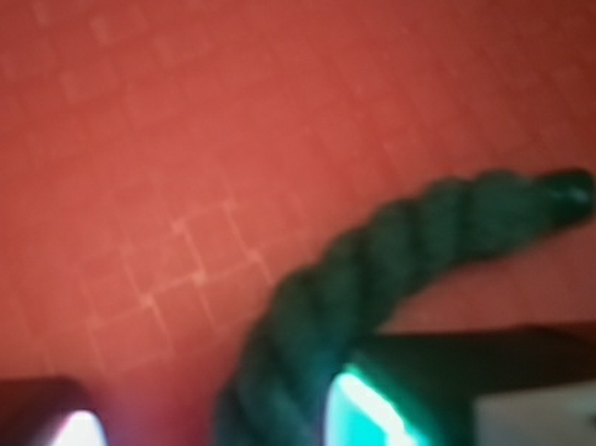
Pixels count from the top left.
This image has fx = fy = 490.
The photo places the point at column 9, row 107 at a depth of 3.2 inches.
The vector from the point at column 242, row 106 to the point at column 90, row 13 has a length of 1.4 inches.
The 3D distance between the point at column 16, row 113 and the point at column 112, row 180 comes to 0.9 inches.
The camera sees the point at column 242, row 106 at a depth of 3.5 inches.
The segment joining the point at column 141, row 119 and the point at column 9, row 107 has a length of 1.0 inches.
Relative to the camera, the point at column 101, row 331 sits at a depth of 3.0 inches.
